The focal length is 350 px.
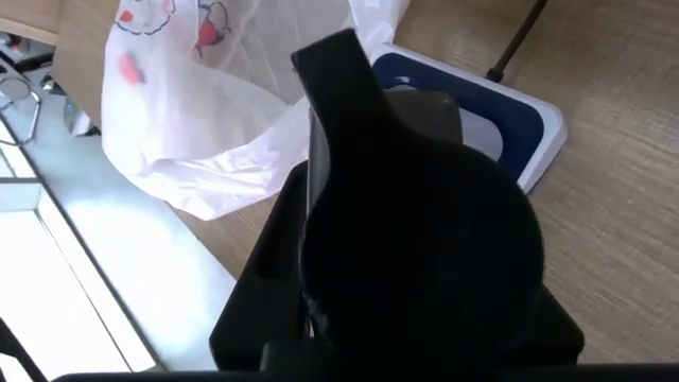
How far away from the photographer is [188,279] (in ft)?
5.151

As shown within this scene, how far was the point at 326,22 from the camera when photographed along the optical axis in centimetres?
24.3

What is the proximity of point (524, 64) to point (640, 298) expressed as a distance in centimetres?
12.3

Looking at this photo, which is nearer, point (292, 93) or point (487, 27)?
point (487, 27)

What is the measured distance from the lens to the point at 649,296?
0.151 metres

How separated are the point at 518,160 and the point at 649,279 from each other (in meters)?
0.075

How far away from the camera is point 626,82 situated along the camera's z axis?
0.158 meters

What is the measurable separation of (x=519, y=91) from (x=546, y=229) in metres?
0.070

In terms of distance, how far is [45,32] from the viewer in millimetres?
522

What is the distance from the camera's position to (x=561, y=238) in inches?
6.66

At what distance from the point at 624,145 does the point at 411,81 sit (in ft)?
0.343

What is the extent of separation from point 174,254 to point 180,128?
1539mm

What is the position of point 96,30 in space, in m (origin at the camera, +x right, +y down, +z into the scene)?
(-0.316, -0.207, 0.444)

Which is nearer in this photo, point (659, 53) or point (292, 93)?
point (659, 53)

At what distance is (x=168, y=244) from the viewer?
1.651 metres

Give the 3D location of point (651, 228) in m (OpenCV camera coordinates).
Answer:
(0.137, 0.017, 0.151)

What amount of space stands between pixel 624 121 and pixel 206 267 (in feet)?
5.179

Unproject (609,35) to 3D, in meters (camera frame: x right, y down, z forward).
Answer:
(0.126, -0.072, 0.161)

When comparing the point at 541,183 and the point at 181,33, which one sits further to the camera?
the point at 181,33

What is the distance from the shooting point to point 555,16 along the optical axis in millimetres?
173

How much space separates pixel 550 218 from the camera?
17.2 centimetres
